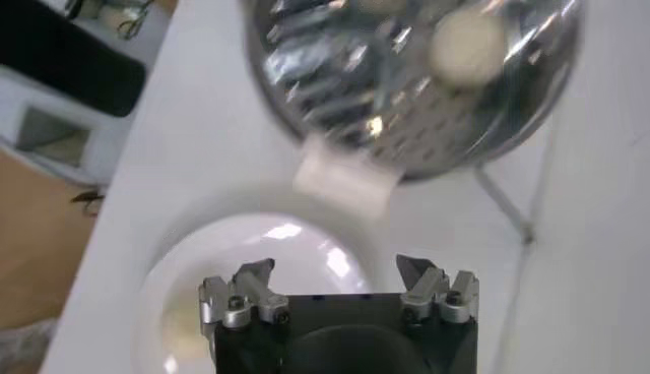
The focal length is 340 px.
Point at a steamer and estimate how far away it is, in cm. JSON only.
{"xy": [406, 71], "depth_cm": 33.8}
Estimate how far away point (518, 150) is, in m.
0.52
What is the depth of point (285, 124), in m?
0.32
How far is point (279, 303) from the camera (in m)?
0.15
